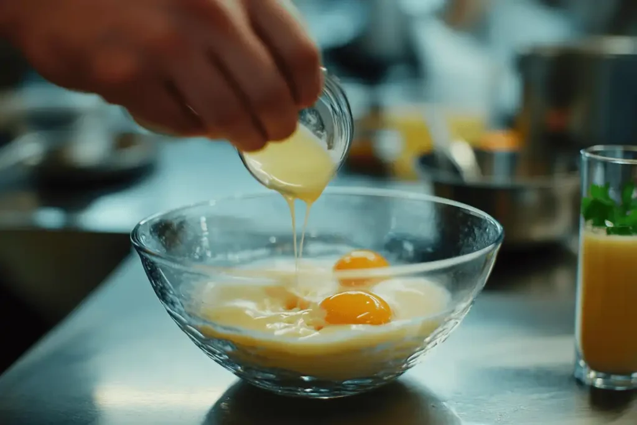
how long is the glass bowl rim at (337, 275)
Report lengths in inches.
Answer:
about 7.8 in
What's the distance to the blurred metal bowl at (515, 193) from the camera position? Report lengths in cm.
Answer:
about 85.4 cm
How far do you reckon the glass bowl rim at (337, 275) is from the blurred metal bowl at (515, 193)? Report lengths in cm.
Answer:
about 29.7 cm
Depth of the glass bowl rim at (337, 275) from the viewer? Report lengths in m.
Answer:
about 0.593 m
